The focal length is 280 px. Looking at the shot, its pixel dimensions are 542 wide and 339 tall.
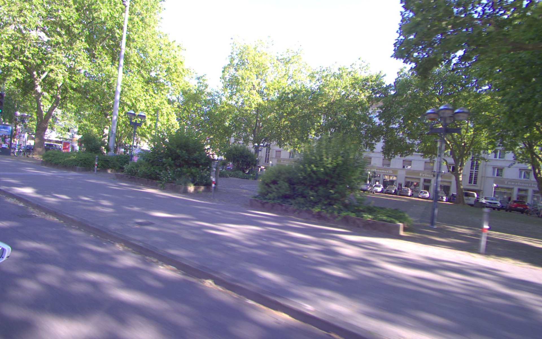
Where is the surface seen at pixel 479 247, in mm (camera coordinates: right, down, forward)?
(5245, 1712, 7050)

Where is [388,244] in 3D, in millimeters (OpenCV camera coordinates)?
(2714, 1503, 6478)

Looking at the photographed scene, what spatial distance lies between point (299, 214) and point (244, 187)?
957 centimetres

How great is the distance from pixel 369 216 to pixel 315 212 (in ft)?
5.09

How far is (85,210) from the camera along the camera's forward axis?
21.5 ft

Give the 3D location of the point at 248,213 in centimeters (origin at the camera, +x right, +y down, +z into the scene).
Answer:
(-70, 106, 839)

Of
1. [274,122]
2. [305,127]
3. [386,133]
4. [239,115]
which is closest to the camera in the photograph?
[305,127]

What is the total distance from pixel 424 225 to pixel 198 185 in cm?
896

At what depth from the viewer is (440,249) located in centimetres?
640

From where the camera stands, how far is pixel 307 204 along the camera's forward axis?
28.0 ft

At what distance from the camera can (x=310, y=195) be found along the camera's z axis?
8368 millimetres

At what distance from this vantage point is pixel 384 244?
21.0ft

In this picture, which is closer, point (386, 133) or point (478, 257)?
point (478, 257)

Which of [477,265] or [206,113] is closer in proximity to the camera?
[477,265]

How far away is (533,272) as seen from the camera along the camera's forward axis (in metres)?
5.40

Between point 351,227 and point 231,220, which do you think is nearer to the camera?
point 231,220

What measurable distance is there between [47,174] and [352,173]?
14.1 m

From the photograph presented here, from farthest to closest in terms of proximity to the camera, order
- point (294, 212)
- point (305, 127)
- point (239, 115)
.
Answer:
point (239, 115), point (305, 127), point (294, 212)

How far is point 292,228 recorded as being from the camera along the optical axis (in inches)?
277

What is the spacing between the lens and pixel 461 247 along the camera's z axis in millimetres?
6860

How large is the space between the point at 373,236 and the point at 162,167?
10.0m

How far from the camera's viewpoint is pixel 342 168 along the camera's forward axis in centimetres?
826

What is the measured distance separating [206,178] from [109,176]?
627 cm
